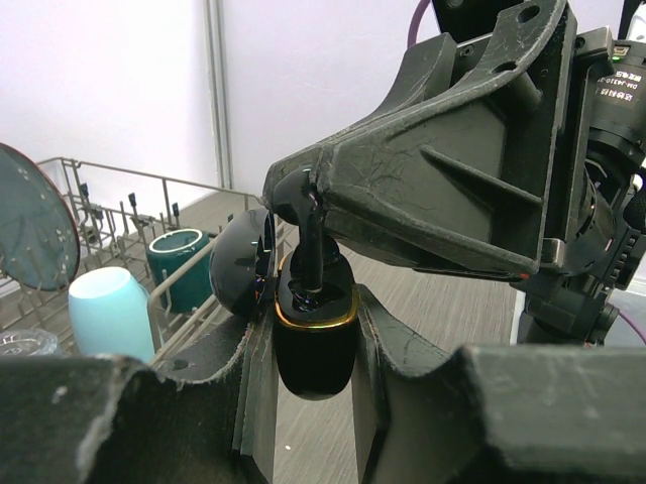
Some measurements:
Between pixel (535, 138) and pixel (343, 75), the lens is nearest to pixel (535, 138).
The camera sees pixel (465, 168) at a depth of 0.12m.
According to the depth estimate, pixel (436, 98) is 0.12m from the camera.
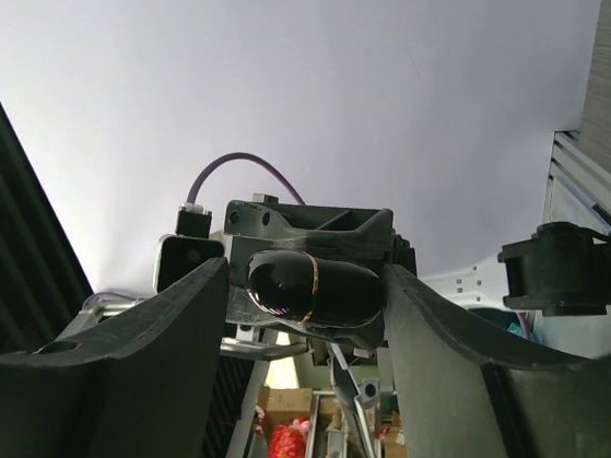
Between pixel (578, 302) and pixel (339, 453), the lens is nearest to pixel (578, 302).
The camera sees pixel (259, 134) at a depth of 0.72m.
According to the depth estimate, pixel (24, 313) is 2.24m from the camera.
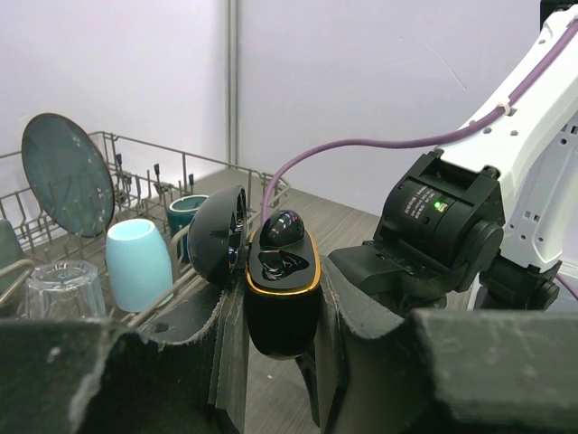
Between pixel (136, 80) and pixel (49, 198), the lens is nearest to pixel (49, 198).
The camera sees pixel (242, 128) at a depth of 1.04m.
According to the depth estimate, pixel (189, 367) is 0.05m from the camera.
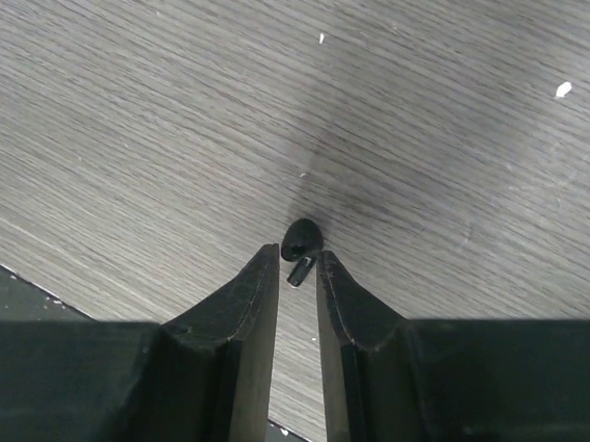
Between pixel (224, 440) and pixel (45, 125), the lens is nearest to pixel (224, 440).
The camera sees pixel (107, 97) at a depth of 0.17m.
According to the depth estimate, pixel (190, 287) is 0.19m from the camera.
